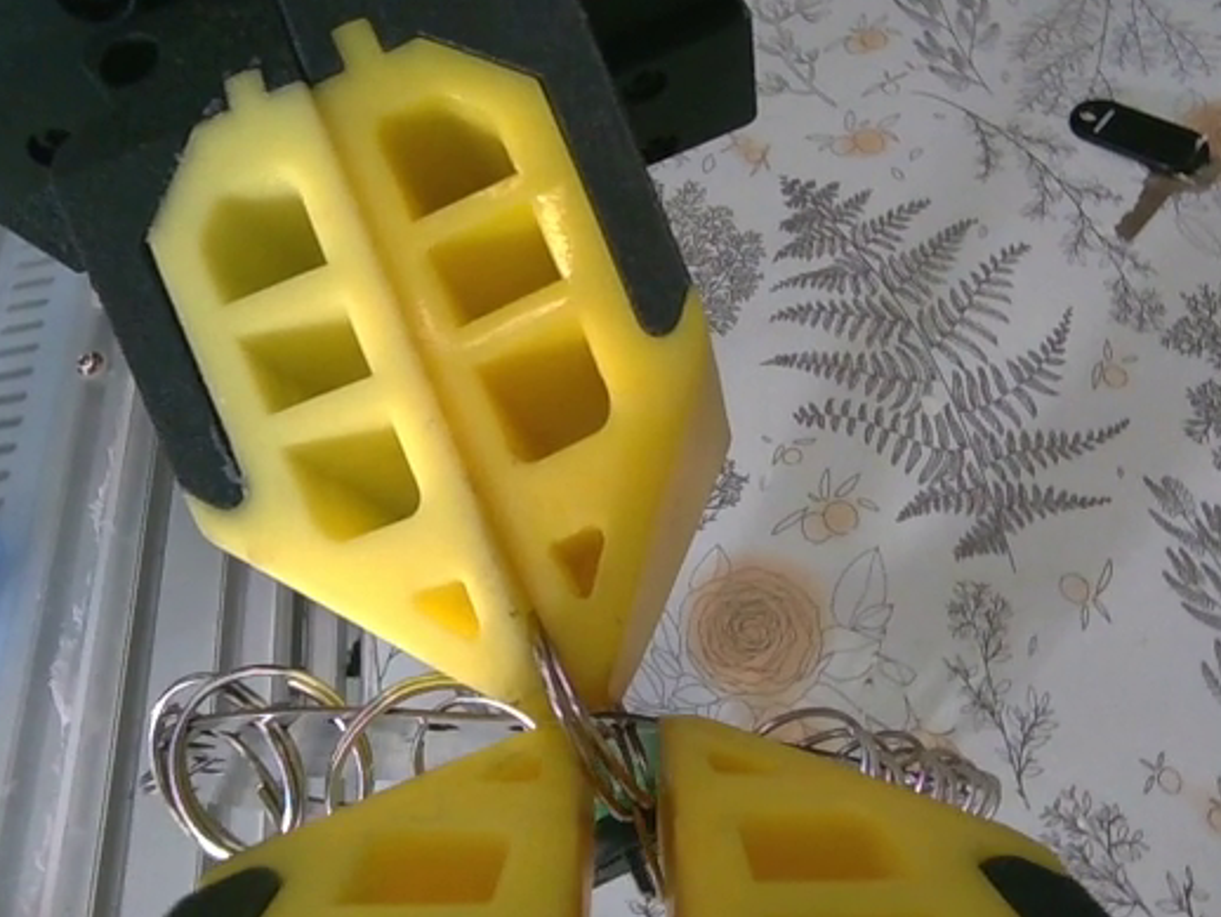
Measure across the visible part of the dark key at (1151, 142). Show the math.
Physical size ≈ 5.1 cm
Edges: (1071, 112), (1210, 164)
Apparent size = √((1210 − 1071)² + (164 − 112)²) = 148 px
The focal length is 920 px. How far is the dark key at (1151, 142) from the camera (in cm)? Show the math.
Distance = focal length × physical size ÷ apparent size = 920 × 5.1 ÷ 148 = 31.7 cm
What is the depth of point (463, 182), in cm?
9.1
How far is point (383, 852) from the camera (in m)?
0.068
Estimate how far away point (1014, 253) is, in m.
0.315
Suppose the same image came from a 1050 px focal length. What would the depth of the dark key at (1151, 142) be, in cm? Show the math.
Distance = focal length × physical size ÷ apparent size = 1050 × 5.1 ÷ 148 = 36.2 cm
